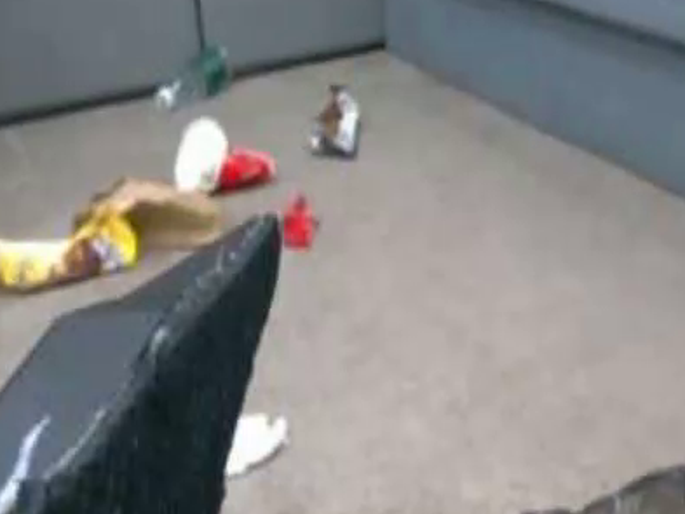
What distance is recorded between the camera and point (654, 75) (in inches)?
46.33

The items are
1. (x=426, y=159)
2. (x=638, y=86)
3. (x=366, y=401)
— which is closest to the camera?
(x=366, y=401)

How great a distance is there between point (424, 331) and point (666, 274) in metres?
0.319

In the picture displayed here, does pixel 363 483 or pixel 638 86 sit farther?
pixel 638 86

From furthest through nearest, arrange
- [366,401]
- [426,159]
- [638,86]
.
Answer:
1. [426,159]
2. [638,86]
3. [366,401]

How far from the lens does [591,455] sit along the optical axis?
77.1 centimetres

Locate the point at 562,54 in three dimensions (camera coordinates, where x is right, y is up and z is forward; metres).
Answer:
(0.358, 0.248, 1.355)

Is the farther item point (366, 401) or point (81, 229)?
point (81, 229)

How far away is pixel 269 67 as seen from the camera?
1856 millimetres

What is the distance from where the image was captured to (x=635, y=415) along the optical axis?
2.654 feet

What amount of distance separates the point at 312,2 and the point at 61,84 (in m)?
0.497

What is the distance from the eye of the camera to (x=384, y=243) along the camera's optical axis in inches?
45.92

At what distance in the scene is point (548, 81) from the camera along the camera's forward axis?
140.7 cm

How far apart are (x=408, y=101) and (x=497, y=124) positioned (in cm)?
19.9

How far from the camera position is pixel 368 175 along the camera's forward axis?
1.362 metres

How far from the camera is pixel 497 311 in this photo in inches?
39.37

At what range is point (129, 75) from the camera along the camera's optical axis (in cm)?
175.9

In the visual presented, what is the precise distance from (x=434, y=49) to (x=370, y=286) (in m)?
0.735

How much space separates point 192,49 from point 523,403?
1.134 meters

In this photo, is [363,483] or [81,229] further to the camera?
[81,229]

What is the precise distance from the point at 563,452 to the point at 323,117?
82.2 centimetres

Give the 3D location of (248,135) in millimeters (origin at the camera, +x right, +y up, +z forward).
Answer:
(-155, 158, 1555)

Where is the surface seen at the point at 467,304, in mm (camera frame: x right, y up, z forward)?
(151, -43, 1015)
